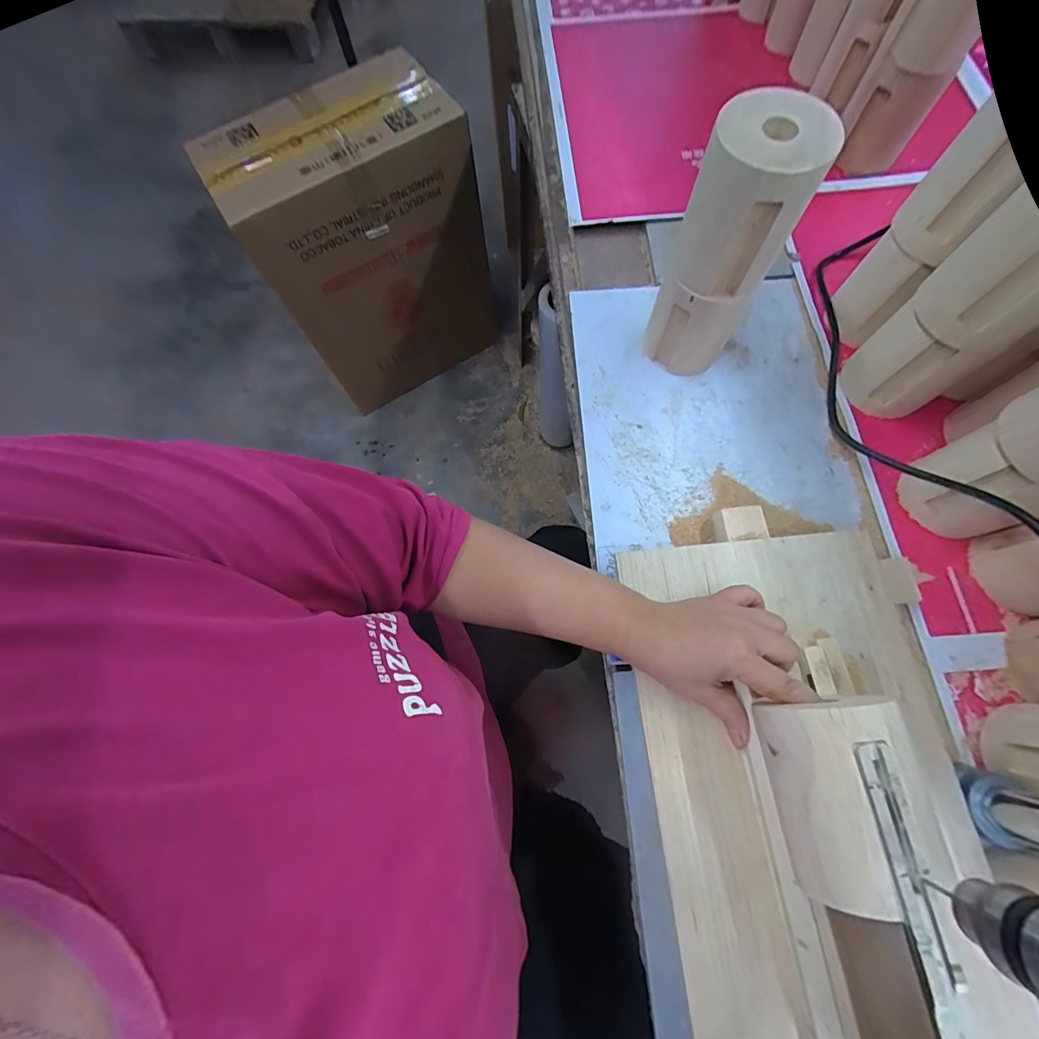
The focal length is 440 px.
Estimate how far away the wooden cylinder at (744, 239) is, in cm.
37.5
